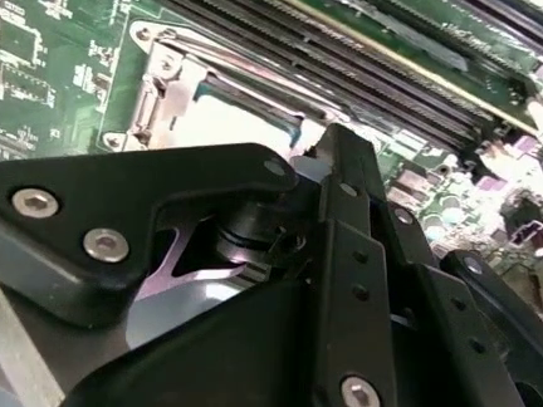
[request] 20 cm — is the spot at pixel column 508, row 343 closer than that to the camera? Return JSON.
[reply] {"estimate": true}
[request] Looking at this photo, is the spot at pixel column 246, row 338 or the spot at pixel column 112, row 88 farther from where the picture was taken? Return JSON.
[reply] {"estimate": "spot at pixel column 112, row 88"}
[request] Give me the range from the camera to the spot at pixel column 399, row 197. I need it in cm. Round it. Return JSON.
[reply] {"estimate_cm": 20}
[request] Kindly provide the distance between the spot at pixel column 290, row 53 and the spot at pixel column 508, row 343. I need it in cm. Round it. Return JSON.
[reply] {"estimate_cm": 12}
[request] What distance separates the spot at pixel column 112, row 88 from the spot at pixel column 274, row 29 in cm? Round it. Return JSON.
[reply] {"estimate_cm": 8}
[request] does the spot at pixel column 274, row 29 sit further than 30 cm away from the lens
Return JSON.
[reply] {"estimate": false}
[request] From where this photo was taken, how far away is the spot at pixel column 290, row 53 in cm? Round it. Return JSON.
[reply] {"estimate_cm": 17}
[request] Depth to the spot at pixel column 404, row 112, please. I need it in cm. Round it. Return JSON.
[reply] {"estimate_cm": 18}
